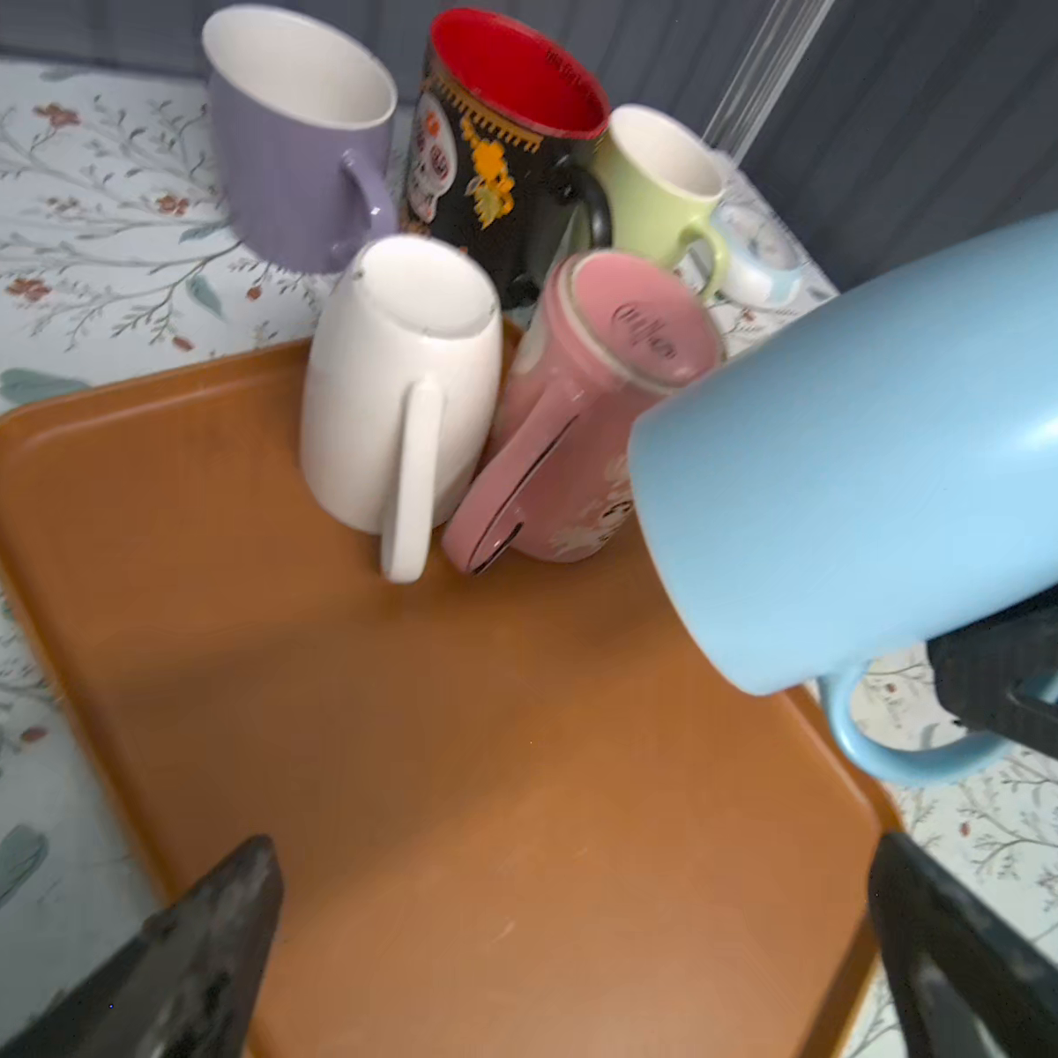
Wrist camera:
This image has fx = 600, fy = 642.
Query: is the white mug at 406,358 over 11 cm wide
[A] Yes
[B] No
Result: B
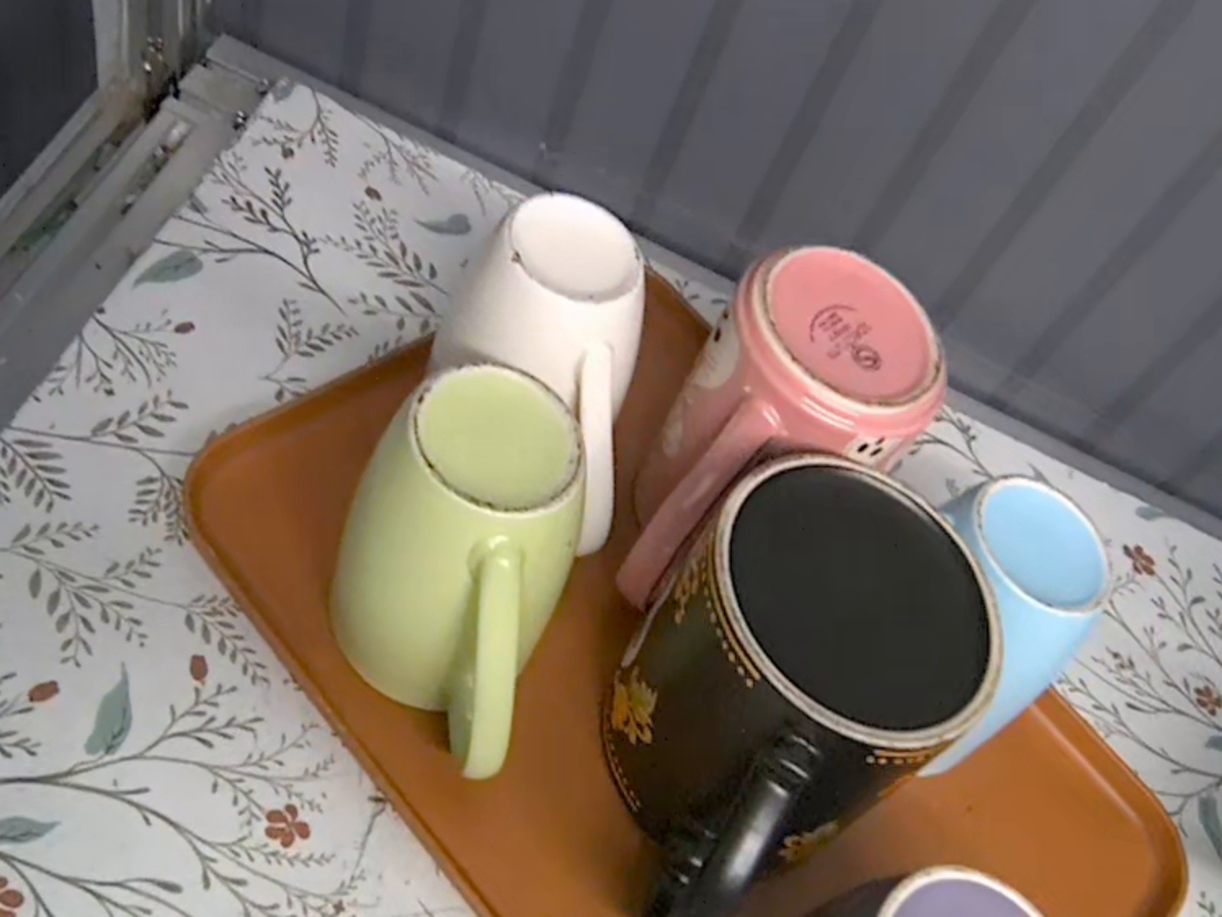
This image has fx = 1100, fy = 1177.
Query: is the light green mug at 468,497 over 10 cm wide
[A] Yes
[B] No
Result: B
